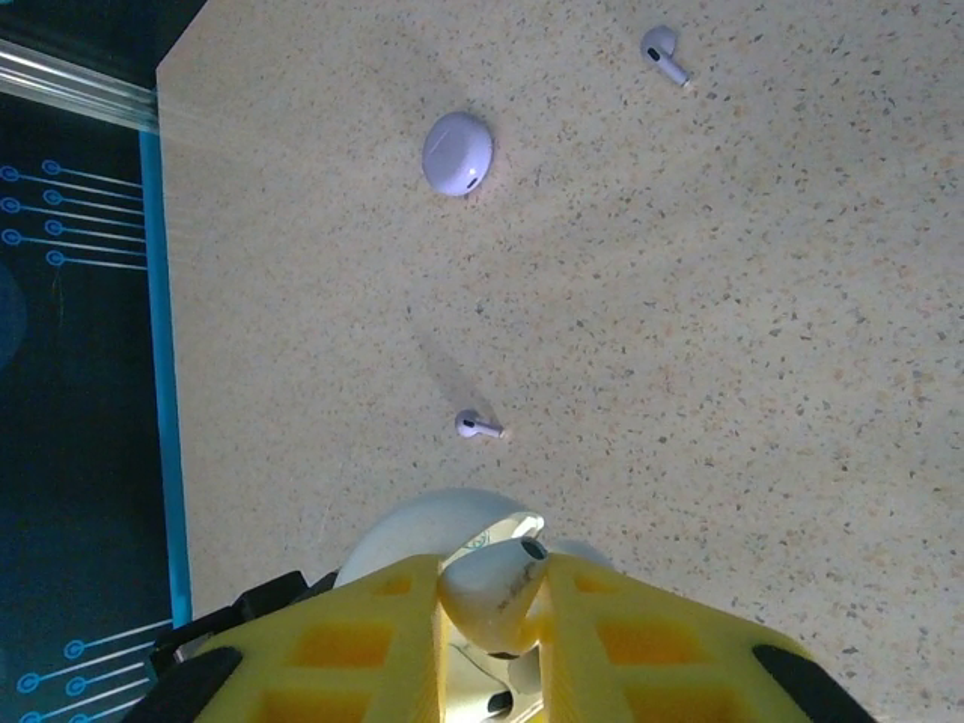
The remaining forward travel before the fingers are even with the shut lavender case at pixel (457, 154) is 30.2 centimetres.
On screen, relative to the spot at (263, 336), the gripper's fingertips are lower.
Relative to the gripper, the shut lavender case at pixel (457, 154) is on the left.
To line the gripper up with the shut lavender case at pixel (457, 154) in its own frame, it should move 1.9 centimetres left and 3.1 centimetres up.
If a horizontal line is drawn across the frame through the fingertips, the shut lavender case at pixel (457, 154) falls above it.
